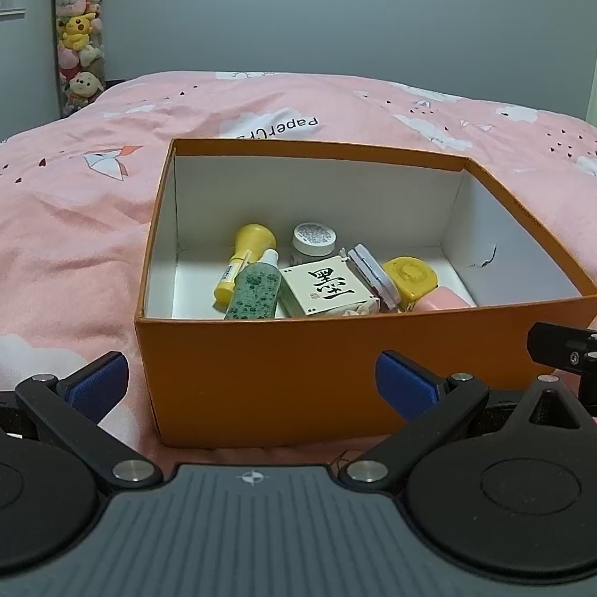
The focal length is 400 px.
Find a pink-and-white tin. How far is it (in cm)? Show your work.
Position in the image: (369, 277)
Endpoints: (353, 248), (398, 305)
Size in the image = √((398 - 353)² + (305 - 248)²) = 73 px
Actual size ≈ 6.1 cm
Distance = focal length × actual size / size in the image = 400 × 6.1 / 73 = 33.4 cm
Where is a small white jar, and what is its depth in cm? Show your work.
Position in the image: (314, 243)
Endpoints: (292, 243), (335, 243)
Size in the image = 335 - 292 = 43 px
Actual size ≈ 3.9 cm
Distance = focal length × actual size / size in the image = 400 × 3.9 / 43 = 36.3 cm
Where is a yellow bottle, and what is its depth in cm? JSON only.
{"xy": [247, 251], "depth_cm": 34.1}
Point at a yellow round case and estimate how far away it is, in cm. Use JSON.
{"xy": [409, 277], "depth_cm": 34.2}
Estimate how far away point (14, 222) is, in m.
0.28
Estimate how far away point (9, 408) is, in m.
0.08
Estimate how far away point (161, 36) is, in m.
1.84
